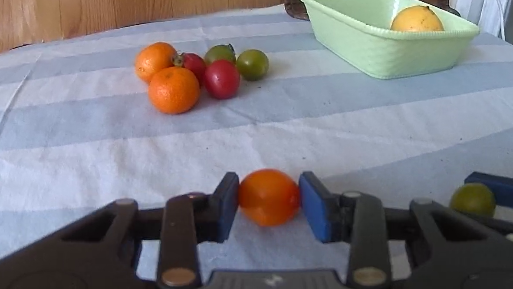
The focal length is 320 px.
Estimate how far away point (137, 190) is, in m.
0.17
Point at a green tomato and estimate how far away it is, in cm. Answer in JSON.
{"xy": [473, 199], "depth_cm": 13.8}
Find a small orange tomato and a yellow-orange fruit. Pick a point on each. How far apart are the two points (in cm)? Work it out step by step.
Small orange tomato: at (268, 197), depth ≈ 14.4 cm
Yellow-orange fruit: at (416, 19), depth ≈ 31.5 cm
Offset across the image ≈ 20.5 cm
Depth offset = 31.5 − 14.4 = 17.1 cm
Distance = √(offset across the image² + depth offset²) = √(20.5² + 17.1²) = 26.7 cm
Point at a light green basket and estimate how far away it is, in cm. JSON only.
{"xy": [405, 56], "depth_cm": 28.0}
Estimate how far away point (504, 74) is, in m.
0.34
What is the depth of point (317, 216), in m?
0.12
